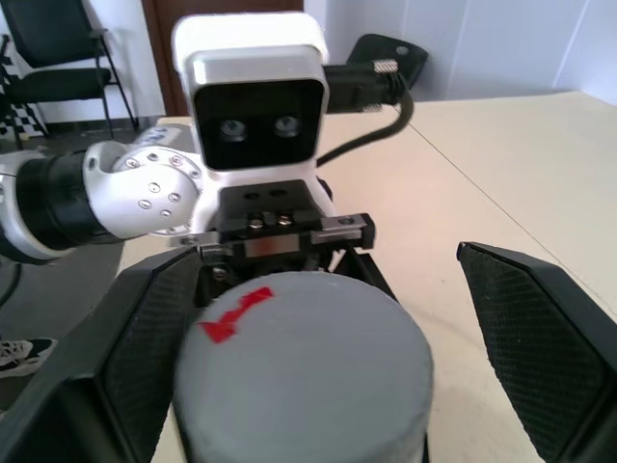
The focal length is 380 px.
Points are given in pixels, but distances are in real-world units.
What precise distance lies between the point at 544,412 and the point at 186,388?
0.065m

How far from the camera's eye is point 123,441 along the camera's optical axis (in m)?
0.059

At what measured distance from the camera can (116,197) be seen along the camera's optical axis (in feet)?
0.691

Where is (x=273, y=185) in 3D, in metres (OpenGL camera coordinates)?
(-0.012, 0.016, -0.149)

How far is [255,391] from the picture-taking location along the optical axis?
64 mm

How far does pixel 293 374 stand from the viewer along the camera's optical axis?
0.066 meters

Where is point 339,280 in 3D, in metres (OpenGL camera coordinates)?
(0.008, -0.012, -0.085)

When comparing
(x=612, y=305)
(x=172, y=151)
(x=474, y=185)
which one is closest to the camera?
(x=172, y=151)

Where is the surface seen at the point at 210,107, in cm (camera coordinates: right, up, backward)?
(-2.7, 3.5, -11.1)

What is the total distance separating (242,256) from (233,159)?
3.4 centimetres

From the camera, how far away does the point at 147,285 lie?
70mm

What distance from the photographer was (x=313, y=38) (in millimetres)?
116

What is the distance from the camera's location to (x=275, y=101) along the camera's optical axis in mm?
116

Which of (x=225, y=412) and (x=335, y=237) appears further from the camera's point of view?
(x=335, y=237)

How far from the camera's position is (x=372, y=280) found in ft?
0.456

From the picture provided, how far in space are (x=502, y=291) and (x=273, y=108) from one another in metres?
0.082

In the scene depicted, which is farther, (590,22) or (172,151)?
(590,22)

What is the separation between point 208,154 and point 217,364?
0.079 metres

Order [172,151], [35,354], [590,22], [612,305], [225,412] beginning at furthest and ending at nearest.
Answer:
1. [35,354]
2. [590,22]
3. [612,305]
4. [172,151]
5. [225,412]

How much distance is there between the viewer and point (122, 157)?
21.5 centimetres

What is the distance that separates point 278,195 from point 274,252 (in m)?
0.024

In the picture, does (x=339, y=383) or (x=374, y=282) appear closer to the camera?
(x=339, y=383)

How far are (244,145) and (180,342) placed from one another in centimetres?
7.3
